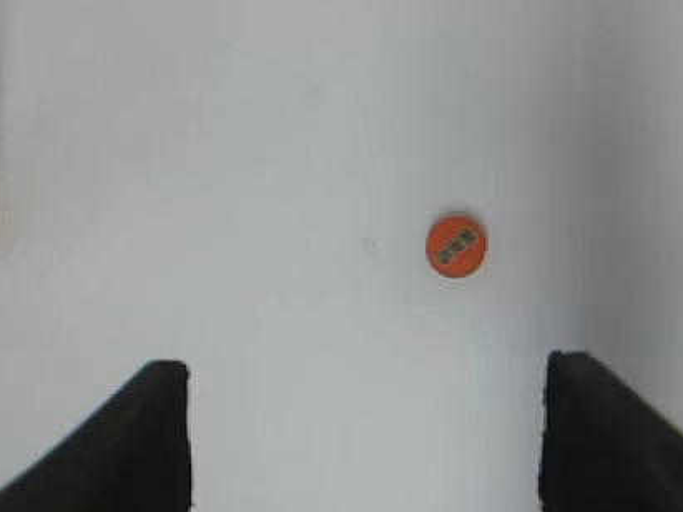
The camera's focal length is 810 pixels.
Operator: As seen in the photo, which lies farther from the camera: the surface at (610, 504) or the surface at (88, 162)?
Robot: the surface at (88, 162)
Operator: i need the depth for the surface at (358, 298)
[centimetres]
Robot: 40.2 centimeters
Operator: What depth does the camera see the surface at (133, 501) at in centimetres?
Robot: 9.7 centimeters
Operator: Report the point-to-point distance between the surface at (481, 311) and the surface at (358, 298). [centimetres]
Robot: 6.0 centimeters
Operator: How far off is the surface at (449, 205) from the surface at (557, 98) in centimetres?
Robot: 7.2 centimeters
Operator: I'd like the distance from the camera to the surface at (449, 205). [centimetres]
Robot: 39.4 centimeters
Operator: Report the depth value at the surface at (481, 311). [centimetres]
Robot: 39.0 centimeters
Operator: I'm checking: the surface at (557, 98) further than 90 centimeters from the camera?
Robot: nope
